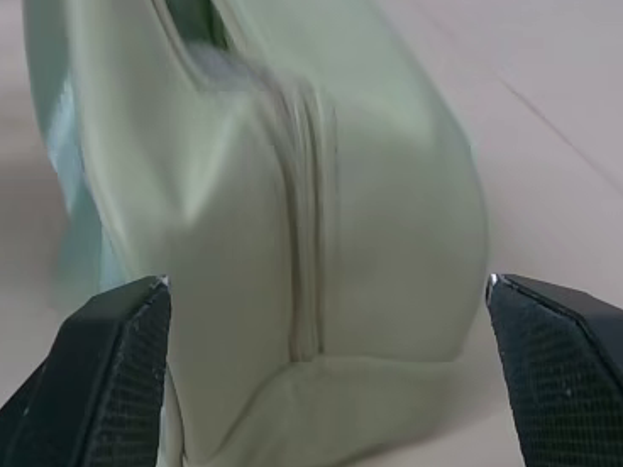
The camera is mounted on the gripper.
Q1. checking depth order, the pouch at pixel (275, 141) or the surface at (611, 339) nearer the camera?
A1. the surface at (611, 339)

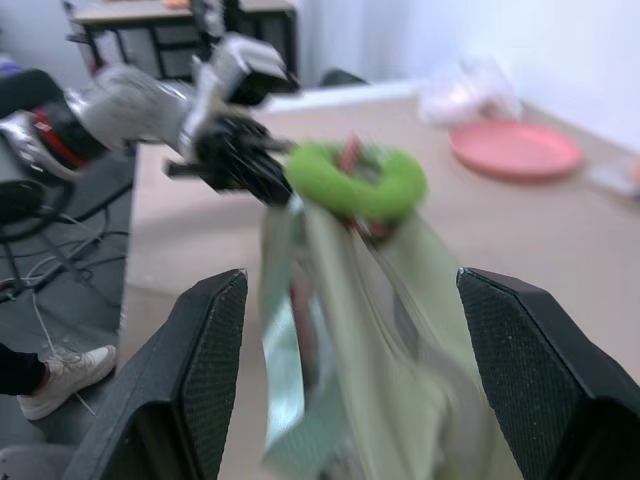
Q2. checking depth order, the surface at (131, 337) or the keychain at pixel (356, 183) nearer the camera?
A2. the keychain at pixel (356, 183)

